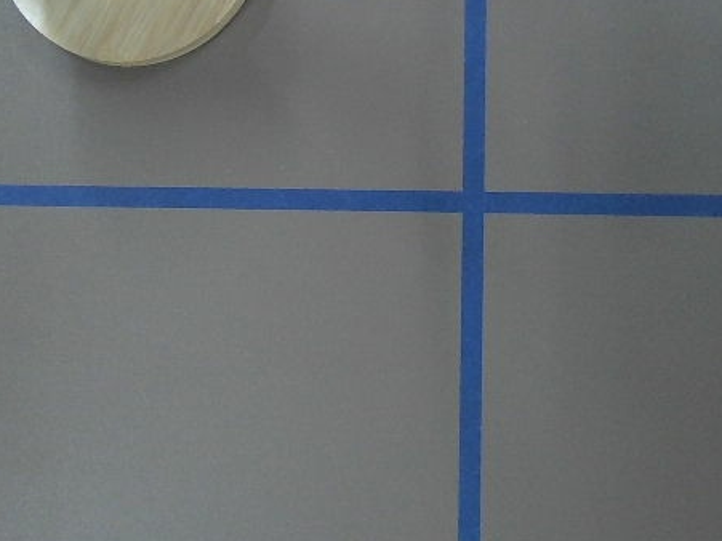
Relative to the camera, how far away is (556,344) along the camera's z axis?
34.7 cm

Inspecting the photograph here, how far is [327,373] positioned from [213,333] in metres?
0.057

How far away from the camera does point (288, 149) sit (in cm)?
35.2

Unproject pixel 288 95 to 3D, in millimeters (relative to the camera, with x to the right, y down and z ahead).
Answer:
(-34, -84, 352)

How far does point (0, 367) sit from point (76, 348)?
0.039 meters

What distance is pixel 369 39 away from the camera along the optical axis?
1.147 feet

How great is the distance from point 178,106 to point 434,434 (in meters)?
0.198

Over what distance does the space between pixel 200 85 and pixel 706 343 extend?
0.265 meters

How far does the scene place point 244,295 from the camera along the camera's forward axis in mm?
354

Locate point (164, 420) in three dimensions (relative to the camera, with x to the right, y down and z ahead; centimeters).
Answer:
(-9.4, 7.1, 35.7)

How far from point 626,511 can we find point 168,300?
23.5 cm

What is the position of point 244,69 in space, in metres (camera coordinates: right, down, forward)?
(-0.056, -0.097, 0.353)

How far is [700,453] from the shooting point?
0.345 metres

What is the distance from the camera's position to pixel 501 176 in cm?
34.7

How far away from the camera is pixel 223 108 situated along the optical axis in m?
0.353

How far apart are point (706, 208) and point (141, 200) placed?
0.265 m

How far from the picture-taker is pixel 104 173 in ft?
1.170

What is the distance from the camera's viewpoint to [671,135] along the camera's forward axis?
0.343 meters
